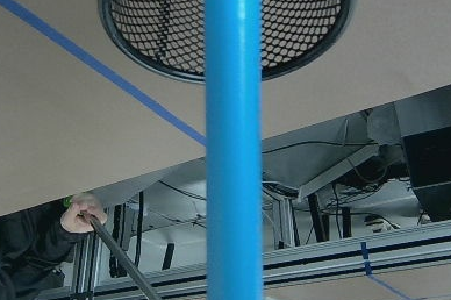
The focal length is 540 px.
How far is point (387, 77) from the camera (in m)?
0.394
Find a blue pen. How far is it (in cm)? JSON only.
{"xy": [235, 166], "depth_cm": 11.9}
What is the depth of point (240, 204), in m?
0.120
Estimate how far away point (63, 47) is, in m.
0.370
